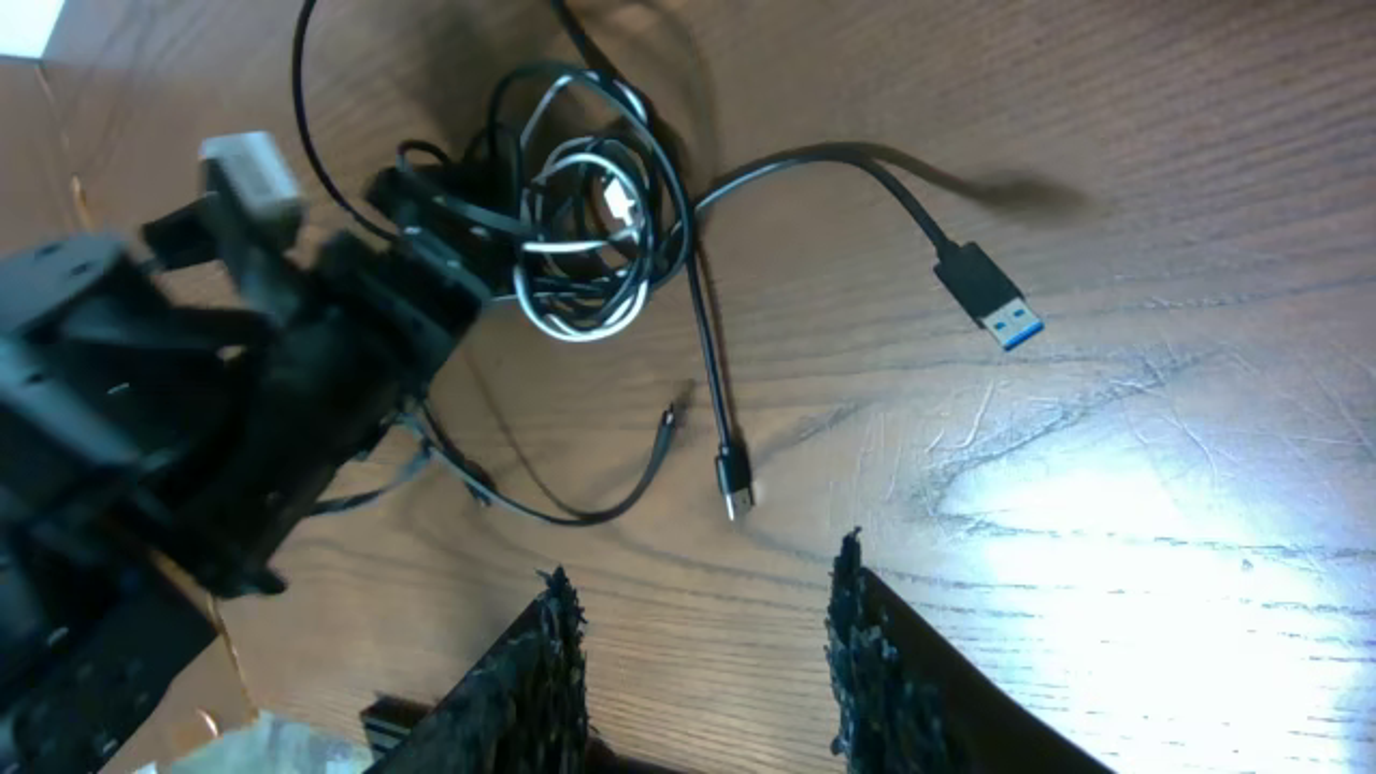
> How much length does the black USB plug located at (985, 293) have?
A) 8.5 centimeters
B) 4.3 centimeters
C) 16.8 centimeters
B)
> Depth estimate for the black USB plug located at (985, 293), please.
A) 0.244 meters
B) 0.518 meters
A)
